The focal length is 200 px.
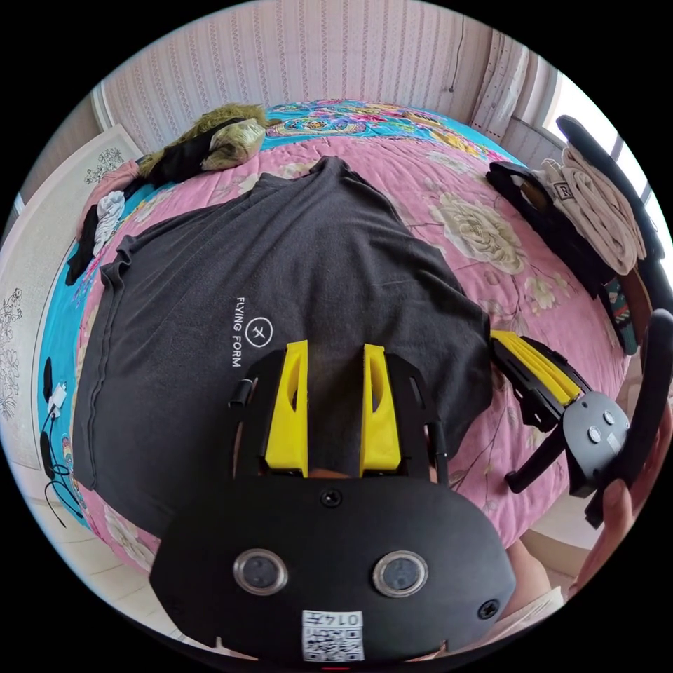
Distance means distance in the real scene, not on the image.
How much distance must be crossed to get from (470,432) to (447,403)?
4.2 centimetres

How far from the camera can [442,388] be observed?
0.15 m

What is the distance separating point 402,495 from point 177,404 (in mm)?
191

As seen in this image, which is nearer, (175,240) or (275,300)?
(275,300)

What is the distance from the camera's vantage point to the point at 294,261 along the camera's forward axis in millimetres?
195

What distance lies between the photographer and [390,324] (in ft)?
0.58

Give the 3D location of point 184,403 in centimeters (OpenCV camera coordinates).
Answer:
(-13.9, 5.4, 13.9)

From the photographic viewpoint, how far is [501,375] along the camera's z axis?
0.16 metres

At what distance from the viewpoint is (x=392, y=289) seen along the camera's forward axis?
191 millimetres

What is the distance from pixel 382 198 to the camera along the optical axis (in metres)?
0.24

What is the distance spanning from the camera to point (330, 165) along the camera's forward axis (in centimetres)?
24.0

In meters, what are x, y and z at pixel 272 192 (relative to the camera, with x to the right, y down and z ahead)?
(-0.095, -0.210, 0.221)

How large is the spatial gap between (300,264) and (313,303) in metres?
0.05

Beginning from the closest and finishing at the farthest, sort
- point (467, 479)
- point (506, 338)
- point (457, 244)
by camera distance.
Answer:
point (467, 479)
point (506, 338)
point (457, 244)

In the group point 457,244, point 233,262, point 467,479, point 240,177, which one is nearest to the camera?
point 467,479

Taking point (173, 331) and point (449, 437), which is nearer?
point (449, 437)

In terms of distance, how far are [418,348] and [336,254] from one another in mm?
130

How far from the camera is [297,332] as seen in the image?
16.9 cm

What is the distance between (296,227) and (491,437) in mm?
305

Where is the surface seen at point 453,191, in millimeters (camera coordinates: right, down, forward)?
(212, -282, 267)

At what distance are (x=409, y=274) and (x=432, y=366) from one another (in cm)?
10.2

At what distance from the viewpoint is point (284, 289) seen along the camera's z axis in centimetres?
18.2

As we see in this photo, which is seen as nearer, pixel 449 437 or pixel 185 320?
pixel 449 437
